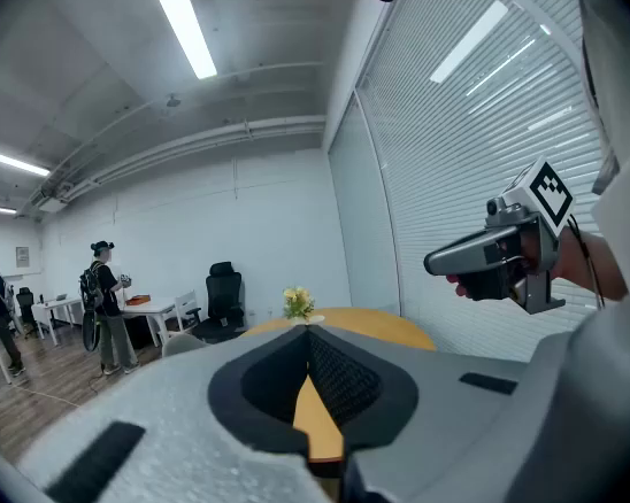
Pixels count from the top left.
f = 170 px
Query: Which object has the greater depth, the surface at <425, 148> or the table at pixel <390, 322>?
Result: the table at pixel <390, 322>
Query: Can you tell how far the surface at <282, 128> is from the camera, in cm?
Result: 191.1 centimeters
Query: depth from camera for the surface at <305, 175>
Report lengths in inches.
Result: 93.1 inches
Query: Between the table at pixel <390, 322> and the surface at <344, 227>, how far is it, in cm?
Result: 145.8 centimeters
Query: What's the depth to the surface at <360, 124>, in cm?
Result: 119.2 centimeters
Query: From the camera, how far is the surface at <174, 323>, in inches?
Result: 66.3 inches
